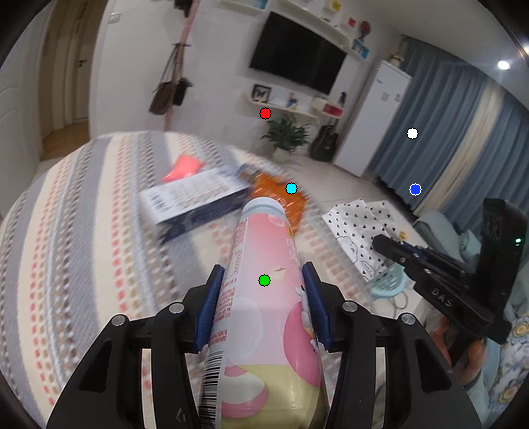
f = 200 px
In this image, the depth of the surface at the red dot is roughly 1.89 m.
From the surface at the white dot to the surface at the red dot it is 1.98 m.
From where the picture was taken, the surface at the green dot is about 0.09 m away.
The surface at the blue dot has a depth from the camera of 2.16 m.
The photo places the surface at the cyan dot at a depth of 0.31 m.
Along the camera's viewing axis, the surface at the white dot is 2.02 m out.
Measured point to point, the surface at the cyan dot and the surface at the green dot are 0.24 m apart.
